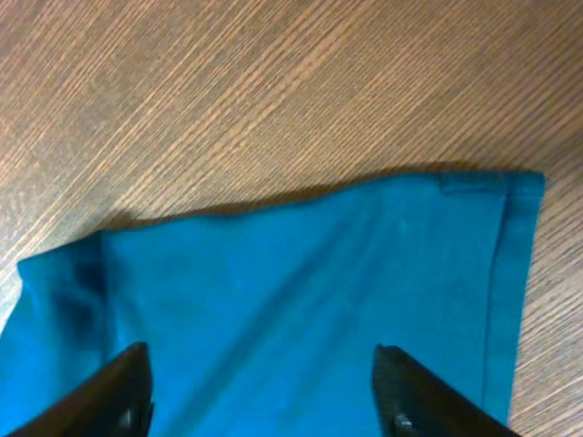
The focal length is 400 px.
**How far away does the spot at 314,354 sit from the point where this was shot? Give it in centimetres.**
Approx. 20.3 centimetres

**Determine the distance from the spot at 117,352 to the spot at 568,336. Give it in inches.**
Approx. 9.0 inches

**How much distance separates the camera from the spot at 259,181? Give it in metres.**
Approx. 0.204 metres

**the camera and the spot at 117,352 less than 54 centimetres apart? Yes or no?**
Yes

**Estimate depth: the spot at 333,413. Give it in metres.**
Approx. 0.203 metres

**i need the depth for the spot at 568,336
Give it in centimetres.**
Approx. 17.9 centimetres

